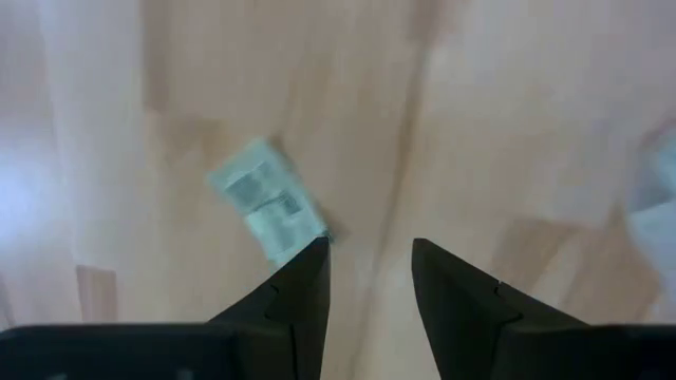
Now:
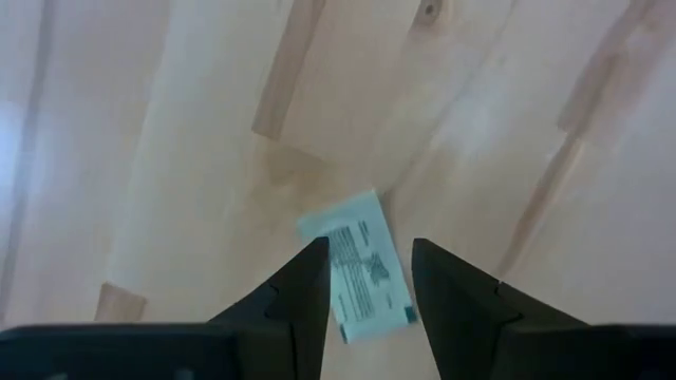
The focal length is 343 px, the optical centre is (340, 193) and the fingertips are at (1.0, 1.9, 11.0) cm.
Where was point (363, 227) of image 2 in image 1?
[265, 169]
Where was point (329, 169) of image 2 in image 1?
[220, 125]
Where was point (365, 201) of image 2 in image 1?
[259, 147]
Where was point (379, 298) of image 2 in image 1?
[295, 228]
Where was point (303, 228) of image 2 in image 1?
[215, 183]
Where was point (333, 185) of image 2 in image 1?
[228, 139]
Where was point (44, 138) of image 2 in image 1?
out of view
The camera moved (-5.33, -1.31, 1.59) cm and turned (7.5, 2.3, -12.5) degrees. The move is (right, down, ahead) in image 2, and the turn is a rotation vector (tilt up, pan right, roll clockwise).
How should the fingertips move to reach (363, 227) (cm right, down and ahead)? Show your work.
In image 1: (265, 169)
Lens distortion: small
With the camera's turn undone = (265, 169) rotated by (-7.5, -2.3, 12.5) degrees = (253, 196)
Parallax in x = 253 - 363 = -110 px
Pixels from centre = 253 - 340 = -87 px
Depth = (focal length × move right - pixels from centre × move ahead) / parallax = (343 × (-5.33) - (-87) × 1.59) / (-110) = (-1828.19 - (-138.33)) / (-110) = -1689.86 / (-110) = 15.4 cm
Right of the camera = (x - centre x) × depth / focal length = (363 - 340) × 15.4 / 343 = 1.0 cm
Down from the camera = (y - centre y) × depth / focal length = (227 - 193) × 15.4 / 343 = 1.5 cm
Offset = (right, down, depth) - fingertips = (1.0, 1.5, 15.4) - (1.0, 1.9, 11.0) = (0.0, -0.4, 4.4) cm
If I closed now, would that point be between the fingertips? no
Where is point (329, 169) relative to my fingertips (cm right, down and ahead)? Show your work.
In image 1: (220, 125)
Lens distortion: small
With the camera's turn undone = (220, 125) rotated by (-7.5, -2.3, 12.5) degrees = (220, 144)
Parallax in x = 220 - 329 = -109 px
Pixels from centre = 220 - 340 = -120 px
Depth = (focal length × move right - pixels from centre × move ahead) / parallax = (343 × (-5.33) - (-120) × 1.59) / (-109) = (-1828.19 - (-190.8)) / (-109) = -1637.39 / (-109) = 15.0 cm
Right of the camera = (x - centre x) × depth / focal length = (329 - 340) × 15.0 / 343 = -0.5 cm
Down from the camera = (y - centre y) × depth / focal length = (169 - 193) × 15.0 / 343 = -1.0 cm
Offset = (right, down, depth) - fingertips = (-0.5, -1.0, 15.0) - (1.0, 1.9, 11.0) = (-1.5, -2.9, 4.0) cm
If I closed now, would that point be between the fingertips? no
